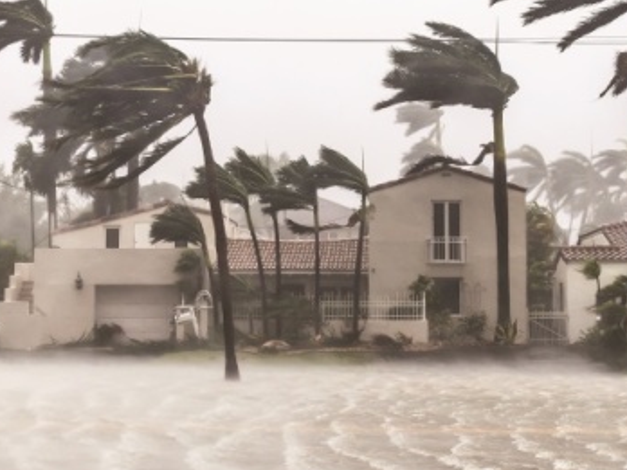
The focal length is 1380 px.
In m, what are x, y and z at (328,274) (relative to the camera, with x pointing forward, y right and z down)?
(48.14, 0.53, 1.37)

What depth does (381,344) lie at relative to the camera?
141ft

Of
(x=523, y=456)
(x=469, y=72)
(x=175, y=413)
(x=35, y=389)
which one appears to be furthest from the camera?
(x=469, y=72)

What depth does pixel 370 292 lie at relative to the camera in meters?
46.7

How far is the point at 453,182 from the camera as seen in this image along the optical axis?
155ft

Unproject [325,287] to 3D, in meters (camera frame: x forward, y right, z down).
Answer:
(48.64, 0.41, 1.82)

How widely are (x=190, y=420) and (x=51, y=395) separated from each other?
6.30 meters

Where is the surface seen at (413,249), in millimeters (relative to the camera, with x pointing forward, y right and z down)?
(46671, 3366, 480)

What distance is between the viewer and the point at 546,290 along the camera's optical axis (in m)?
54.5

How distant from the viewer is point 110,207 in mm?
61447

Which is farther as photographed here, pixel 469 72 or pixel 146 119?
pixel 469 72

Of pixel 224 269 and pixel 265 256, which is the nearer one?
pixel 224 269

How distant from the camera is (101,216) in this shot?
194 ft

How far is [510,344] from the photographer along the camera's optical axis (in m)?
43.1

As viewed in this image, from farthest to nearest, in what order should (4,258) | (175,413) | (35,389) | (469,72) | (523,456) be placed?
(4,258) > (469,72) > (35,389) > (175,413) > (523,456)

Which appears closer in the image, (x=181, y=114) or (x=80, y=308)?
(x=181, y=114)

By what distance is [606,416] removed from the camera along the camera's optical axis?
80.3ft

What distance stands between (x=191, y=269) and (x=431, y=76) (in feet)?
33.1

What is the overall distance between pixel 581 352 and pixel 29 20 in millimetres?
26383

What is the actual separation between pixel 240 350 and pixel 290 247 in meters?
7.78

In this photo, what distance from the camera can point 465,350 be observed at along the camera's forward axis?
141 feet

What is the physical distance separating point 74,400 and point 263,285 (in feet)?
60.3

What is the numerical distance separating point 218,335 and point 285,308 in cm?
249
